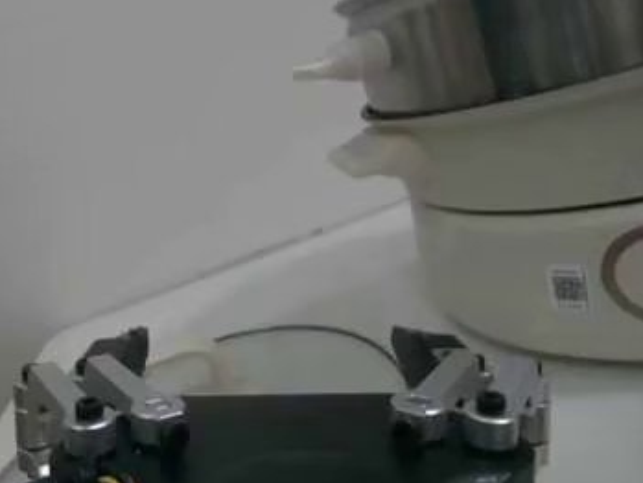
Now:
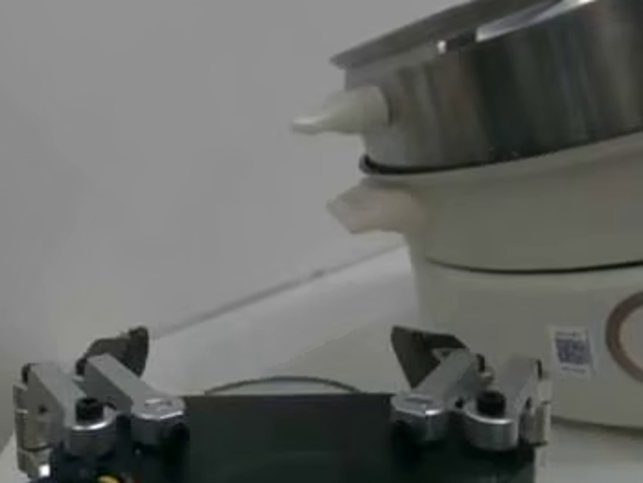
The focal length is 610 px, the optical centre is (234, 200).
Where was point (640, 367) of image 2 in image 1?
[634, 302]
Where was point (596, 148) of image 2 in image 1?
[595, 86]
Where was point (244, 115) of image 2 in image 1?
[244, 71]
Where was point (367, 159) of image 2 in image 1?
[369, 106]
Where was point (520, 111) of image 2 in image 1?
[521, 51]
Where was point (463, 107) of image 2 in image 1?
[464, 49]
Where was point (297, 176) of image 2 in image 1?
[298, 132]
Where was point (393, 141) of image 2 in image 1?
[395, 85]
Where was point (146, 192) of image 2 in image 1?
[148, 150]
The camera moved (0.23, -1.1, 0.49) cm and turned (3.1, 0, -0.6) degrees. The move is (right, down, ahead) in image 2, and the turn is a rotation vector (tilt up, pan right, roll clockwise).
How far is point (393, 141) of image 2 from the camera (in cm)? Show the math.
Match in image 1: (395, 85)
Lens distortion: small
With the camera's turn undone = (395, 85) rotated by (-3.1, 0, 0.6) degrees = (395, 121)
Parallax in y = 121 − 141 = -20 px
Pixels from centre = 121 − 200 = -79 px
Depth = (focal length × move down − pixels from centre × move ahead) ÷ parallax = (610 × (-1.1) − (-79) × 0.49) ÷ (-20) = (-671 − (-38.71)) ÷ (-20) = -632.29 ÷ (-20) = 31.6 cm
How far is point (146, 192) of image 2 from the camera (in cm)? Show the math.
Match in image 1: (148, 150)
Lens distortion: small
With the camera's turn undone = (148, 150) rotated by (-3.1, 0, 0.6) degrees = (149, 182)
Parallax in y = 182 − 192 = -10 px
Pixels from centre = 182 − 200 = -18 px
Depth = (focal length × move down − pixels from centre × move ahead) ÷ parallax = (610 × (-1.1) − (-18) × 0.49) ÷ (-10) = (-671 − (-8.82)) ÷ (-10) = -662.18 ÷ (-10) = 66.2 cm
